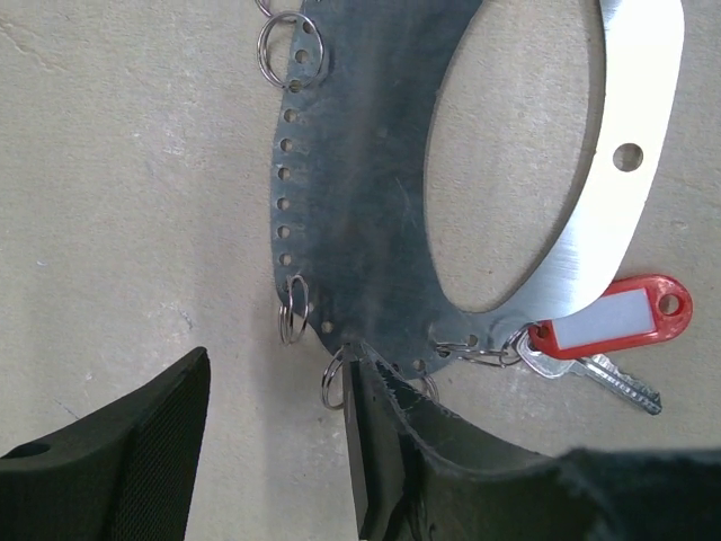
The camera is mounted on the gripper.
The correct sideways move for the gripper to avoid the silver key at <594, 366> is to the left.
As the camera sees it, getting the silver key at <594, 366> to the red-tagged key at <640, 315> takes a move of 1.1 cm right, 1.8 cm up and 0.6 cm back.
